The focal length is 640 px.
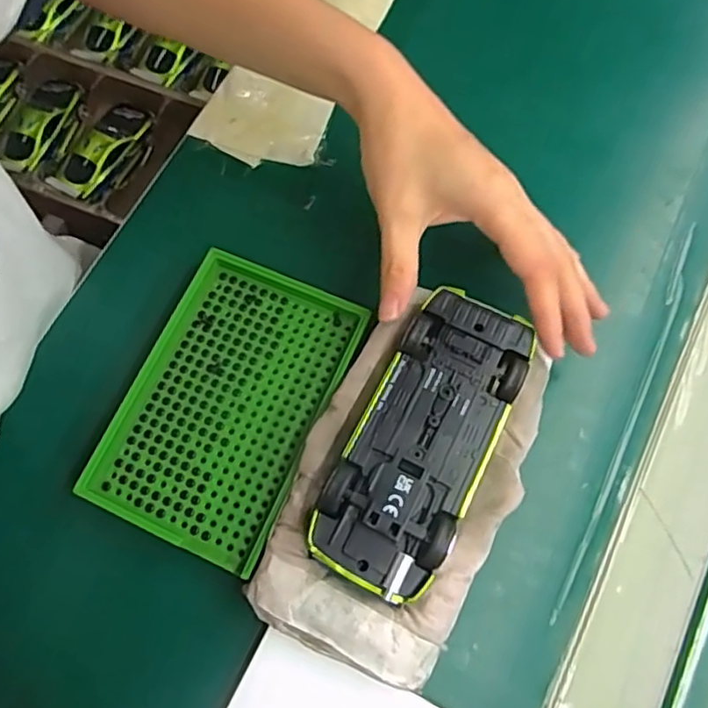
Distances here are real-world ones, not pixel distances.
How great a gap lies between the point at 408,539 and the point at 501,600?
2.85 inches

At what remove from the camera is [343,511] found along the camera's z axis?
25.9 centimetres

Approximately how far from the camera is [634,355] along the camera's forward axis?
1.089ft

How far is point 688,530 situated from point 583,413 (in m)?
0.07

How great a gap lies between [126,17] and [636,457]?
342 mm

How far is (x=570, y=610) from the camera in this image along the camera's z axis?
11.69 inches

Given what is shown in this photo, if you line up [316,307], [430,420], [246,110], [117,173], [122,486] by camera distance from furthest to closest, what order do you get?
[117,173], [246,110], [316,307], [122,486], [430,420]

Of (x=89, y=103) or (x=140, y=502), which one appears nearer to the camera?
(x=140, y=502)

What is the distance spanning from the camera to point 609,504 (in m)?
0.31

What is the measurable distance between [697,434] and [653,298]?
72 millimetres

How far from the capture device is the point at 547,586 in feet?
0.98

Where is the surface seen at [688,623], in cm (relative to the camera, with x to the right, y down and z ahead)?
(14.7, 11.9, 29.7)

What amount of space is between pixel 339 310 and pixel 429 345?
0.196ft

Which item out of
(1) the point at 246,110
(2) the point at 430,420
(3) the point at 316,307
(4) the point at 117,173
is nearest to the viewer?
(2) the point at 430,420

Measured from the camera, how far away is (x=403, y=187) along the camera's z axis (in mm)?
285

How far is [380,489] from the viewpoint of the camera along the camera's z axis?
0.26 metres

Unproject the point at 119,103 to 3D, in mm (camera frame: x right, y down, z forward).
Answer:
(-249, -266, 660)

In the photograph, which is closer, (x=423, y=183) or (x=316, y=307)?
(x=423, y=183)

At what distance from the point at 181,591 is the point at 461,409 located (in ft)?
0.50

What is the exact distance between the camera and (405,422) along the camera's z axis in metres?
0.27

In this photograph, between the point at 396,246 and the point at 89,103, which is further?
the point at 89,103

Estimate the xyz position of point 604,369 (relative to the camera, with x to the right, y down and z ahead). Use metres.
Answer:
(0.123, 0.008, 0.327)

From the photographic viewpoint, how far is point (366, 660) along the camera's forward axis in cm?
25.9
